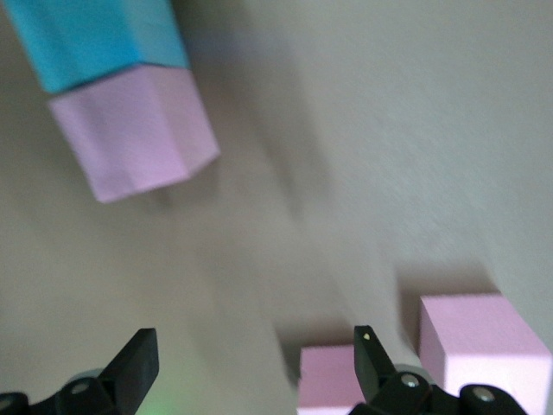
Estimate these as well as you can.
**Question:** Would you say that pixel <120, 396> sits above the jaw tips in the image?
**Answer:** No.

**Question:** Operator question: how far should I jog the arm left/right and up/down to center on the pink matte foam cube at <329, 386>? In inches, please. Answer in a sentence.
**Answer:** The move is 1.9 inches to the right and 3.1 inches down.

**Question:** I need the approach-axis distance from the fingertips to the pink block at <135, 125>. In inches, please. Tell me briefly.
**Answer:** About 0.9 inches.

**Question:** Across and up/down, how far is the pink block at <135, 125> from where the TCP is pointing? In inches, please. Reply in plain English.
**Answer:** 2.5 inches to the left and 4.0 inches up to line up with the pink block at <135, 125>.

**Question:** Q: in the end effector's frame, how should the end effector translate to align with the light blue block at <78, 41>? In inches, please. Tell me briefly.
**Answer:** Roughly 3.5 inches to the left and 5.6 inches up.

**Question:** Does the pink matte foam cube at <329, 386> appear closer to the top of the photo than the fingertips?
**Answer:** No.

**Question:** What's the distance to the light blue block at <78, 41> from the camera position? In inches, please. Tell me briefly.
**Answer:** Estimated at 6.5 inches.

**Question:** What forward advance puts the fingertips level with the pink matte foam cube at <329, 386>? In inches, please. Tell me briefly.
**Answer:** The pink matte foam cube at <329, 386> is 2.7 inches ahead.

